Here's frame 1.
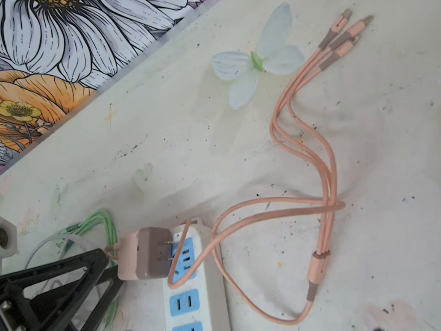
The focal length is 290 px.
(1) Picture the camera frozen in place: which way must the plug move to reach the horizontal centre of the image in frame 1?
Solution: right
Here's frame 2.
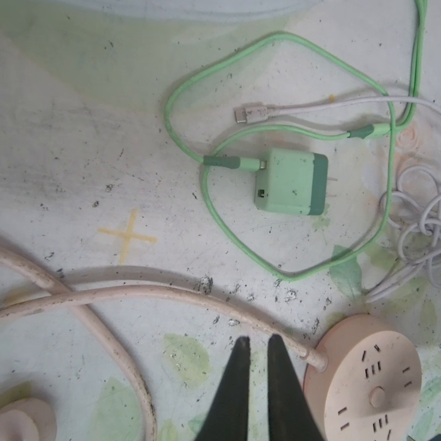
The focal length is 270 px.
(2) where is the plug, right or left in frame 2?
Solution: right
